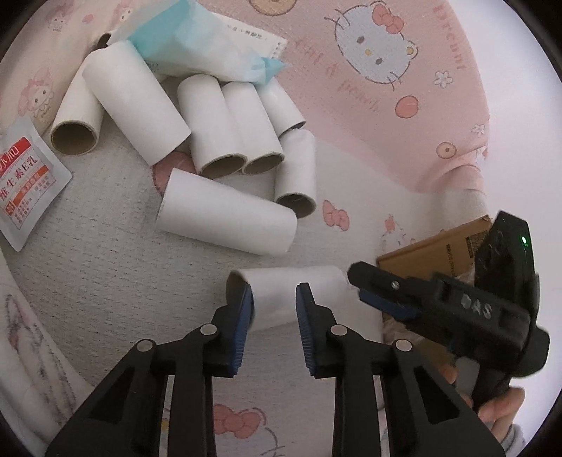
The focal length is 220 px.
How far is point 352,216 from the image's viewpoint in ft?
1.002

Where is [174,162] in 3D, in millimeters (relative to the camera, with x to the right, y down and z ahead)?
(-87, -60, 162)

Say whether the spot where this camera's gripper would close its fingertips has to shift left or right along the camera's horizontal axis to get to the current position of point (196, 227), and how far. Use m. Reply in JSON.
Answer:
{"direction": "left", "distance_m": 0.050}

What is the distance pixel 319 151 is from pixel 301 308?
26.5 centimetres

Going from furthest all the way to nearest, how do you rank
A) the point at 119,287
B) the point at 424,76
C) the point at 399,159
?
the point at 399,159 → the point at 424,76 → the point at 119,287

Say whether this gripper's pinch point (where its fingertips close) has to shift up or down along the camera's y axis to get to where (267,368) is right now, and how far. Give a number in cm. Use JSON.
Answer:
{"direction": "down", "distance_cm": 7.9}

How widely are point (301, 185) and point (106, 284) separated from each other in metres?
0.174

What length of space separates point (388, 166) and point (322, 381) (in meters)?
0.486

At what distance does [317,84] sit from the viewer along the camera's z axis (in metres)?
0.290

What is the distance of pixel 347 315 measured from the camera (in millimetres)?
237

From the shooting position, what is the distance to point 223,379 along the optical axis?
13.3cm

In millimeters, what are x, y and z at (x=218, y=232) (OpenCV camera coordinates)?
(-38, -1, 138)

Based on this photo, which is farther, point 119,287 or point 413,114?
point 413,114

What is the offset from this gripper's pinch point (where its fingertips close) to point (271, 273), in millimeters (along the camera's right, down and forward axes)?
(-3, -8, 13)

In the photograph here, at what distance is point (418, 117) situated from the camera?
0.370 m

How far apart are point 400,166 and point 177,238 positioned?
54.5cm

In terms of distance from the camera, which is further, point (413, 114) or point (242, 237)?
point (413, 114)

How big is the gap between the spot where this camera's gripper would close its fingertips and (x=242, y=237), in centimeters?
4.3

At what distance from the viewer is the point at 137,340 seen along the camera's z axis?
10.7cm

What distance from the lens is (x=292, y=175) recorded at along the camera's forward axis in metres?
0.195

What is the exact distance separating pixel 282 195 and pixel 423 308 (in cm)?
14.2

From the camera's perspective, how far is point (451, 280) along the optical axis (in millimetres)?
86

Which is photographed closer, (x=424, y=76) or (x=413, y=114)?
(x=424, y=76)

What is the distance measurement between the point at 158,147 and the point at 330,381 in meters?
0.271

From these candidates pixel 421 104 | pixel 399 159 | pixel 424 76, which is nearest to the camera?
pixel 424 76

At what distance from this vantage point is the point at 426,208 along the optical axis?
19.71 inches

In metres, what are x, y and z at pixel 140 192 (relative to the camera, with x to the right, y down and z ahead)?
(-0.103, -0.031, 0.138)
